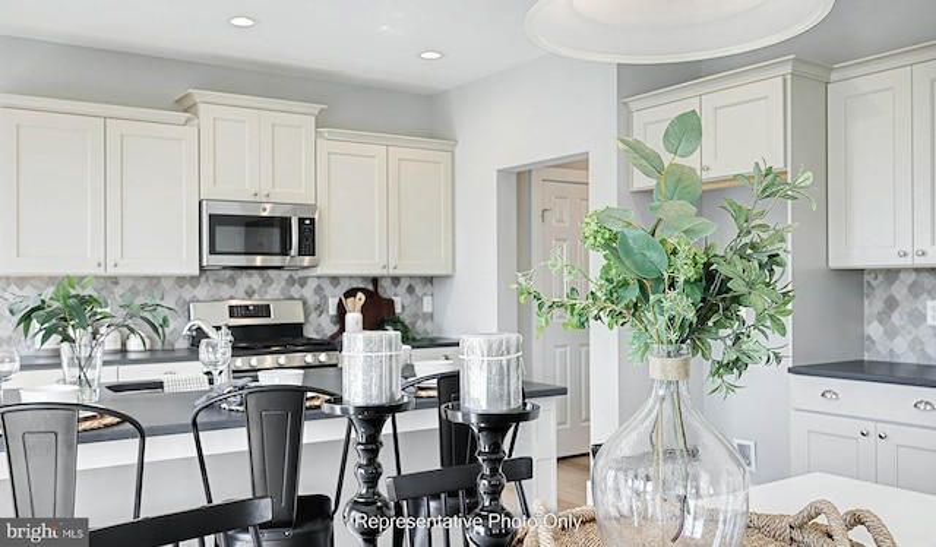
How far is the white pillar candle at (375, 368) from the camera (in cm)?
104.8
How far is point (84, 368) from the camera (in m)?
2.62
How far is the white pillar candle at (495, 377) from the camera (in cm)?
94.8
